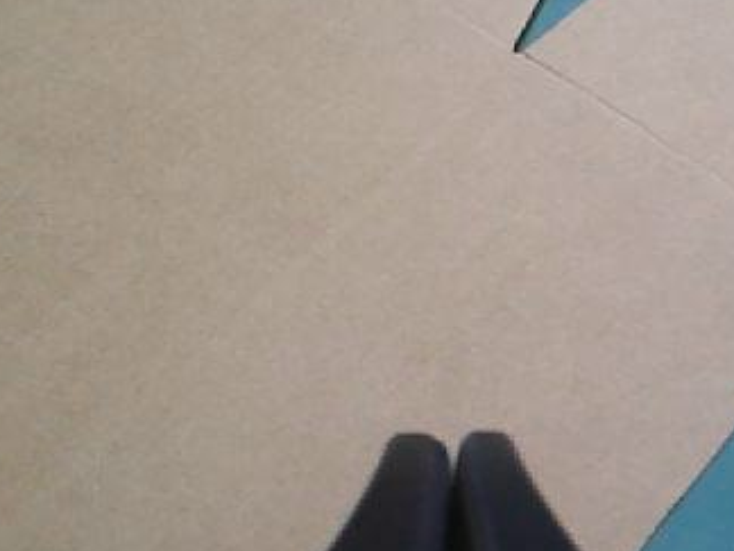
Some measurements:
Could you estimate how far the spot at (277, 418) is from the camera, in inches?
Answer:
9.9 in or so.
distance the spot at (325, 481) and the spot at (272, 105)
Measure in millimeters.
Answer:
Estimated: 100 mm.
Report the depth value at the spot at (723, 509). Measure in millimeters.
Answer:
I'd estimate 237 mm.
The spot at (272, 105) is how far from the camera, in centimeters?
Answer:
It's about 28.9 cm away.
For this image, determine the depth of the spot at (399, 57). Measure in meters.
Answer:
Close to 0.295 m.
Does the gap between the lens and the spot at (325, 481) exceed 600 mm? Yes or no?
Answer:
No.
